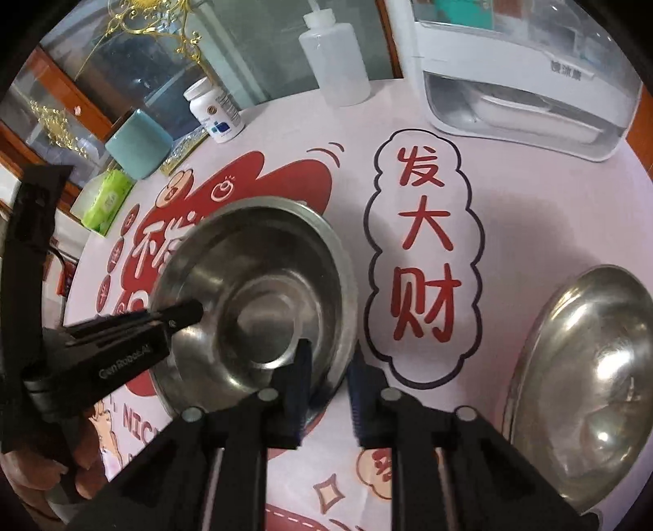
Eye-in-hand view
Of the spot at (321, 248) and the spot at (382, 229), which is a longer way from the camera?
=> spot at (382, 229)
Given 40 cm, is the steel bowl located at (252, 293) nearer the camera than that?
=> yes
I'd like to know how much farther the spot at (241, 344) is than the spot at (343, 328) from where the camera is. Give it in cm. Digits only.
=> 5.9
Find the distance between the steel bowl located at (252, 293) and the spot at (343, 328). Give it in cm. Digits only.
=> 9.0
